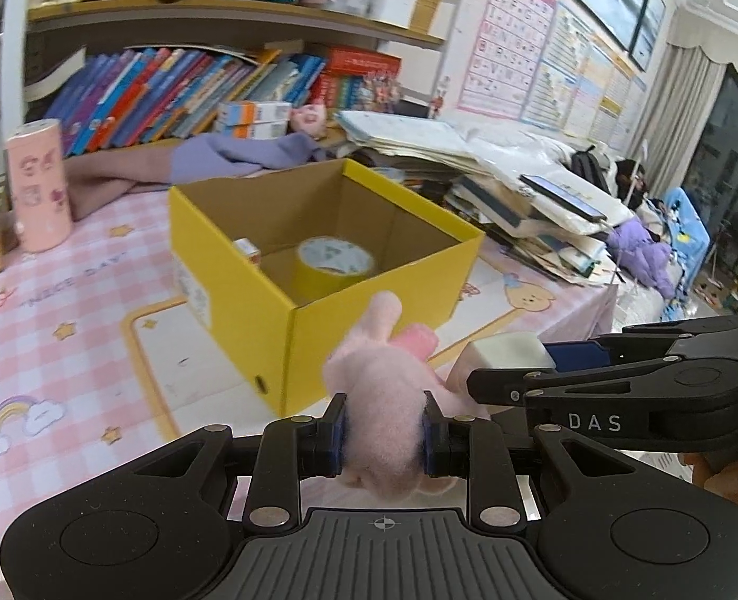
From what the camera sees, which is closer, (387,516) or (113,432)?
(387,516)

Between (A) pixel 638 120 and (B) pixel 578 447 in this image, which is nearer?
(B) pixel 578 447

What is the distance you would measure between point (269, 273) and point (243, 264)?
19.6 cm

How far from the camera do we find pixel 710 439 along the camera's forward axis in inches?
3.10

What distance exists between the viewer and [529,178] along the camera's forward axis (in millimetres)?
636

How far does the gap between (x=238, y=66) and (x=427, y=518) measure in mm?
836

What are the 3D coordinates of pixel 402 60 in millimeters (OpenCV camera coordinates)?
(85, -663, 948)

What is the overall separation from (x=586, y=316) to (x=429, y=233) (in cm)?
37.1

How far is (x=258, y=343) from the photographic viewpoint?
11.08 inches

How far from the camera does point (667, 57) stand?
2.309 meters

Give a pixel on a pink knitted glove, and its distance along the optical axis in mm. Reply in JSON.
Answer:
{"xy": [380, 396], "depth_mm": 125}

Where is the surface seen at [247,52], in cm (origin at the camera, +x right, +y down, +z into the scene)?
(-26.8, -53.2, 70.0)

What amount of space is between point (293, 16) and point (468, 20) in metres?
0.858

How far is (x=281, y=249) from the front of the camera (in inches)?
19.51

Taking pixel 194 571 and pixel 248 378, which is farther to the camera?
pixel 248 378

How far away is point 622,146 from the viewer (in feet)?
9.165

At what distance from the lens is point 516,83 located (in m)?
1.511

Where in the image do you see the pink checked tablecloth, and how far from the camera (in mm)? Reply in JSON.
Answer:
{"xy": [68, 311], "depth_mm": 331}

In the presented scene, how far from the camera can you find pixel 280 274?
457 mm
